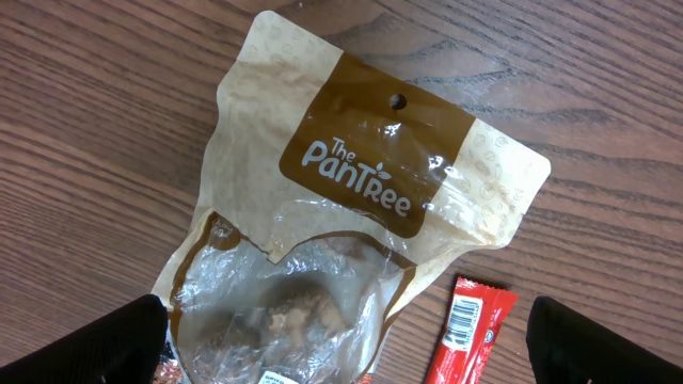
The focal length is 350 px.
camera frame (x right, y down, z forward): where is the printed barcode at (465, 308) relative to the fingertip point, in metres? [0.069, 0.030, 0.094]
